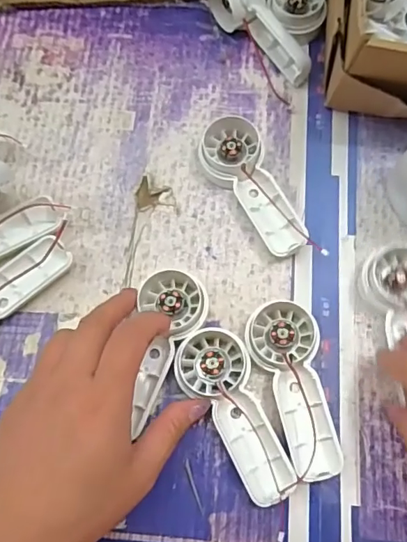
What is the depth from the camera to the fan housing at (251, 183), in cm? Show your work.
Opposite edges: (216, 119), (284, 258)
Physical size parallel to the image plane ≈ 11.3 cm
Size in pixels = sqrt((284 - 216)^2 + (258 - 119)^2) = 155 px
Focal length ≈ 490 px
Depth = focal length * physical size / size in pixels = 490 * 11.3 / 155 = 35.7 cm
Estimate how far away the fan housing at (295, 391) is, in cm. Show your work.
Opposite edges: (271, 302), (330, 478)
Physical size parallel to the image plane ≈ 11.9 cm
Size in pixels = sqrt((330 - 271)^2 + (478 - 302)^2) = 186 px
Depth = focal length * physical size / size in pixels = 490 * 11.9 / 186 = 31.3 cm
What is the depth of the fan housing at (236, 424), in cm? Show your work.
Opposite edges: (194, 331), (279, 502)
Physical size parallel to the image plane ≈ 12.0 cm
Size in pixels = sqrt((279 - 194)^2 + (502 - 331)^2) = 191 px
Depth = focal length * physical size / size in pixels = 490 * 12.0 / 191 = 30.8 cm
